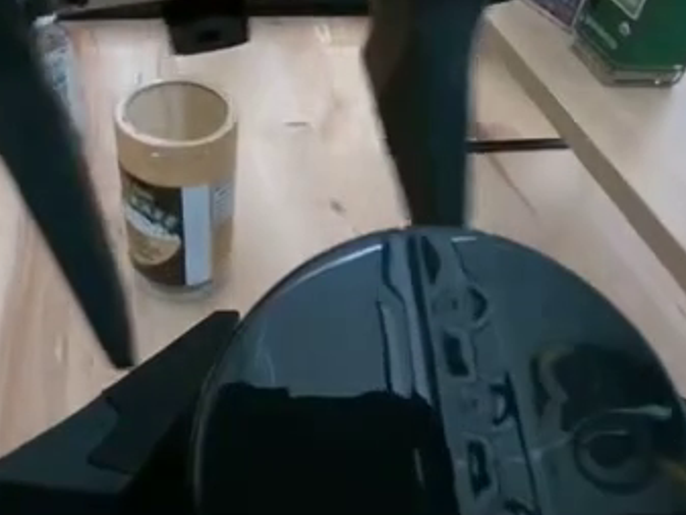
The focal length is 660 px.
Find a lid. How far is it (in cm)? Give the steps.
Position in the image: (442, 418)
Endpoints: (198, 411), (684, 411)
Span in pixels = 684 - 198 = 486 px
Real span ≈ 4.6 cm
Distance from the camera = focal length × real span / span in pixels = 660 × 4.6 / 486 = 6.2 cm
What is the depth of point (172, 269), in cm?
35.5
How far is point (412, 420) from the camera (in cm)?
6.1
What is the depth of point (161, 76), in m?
0.543
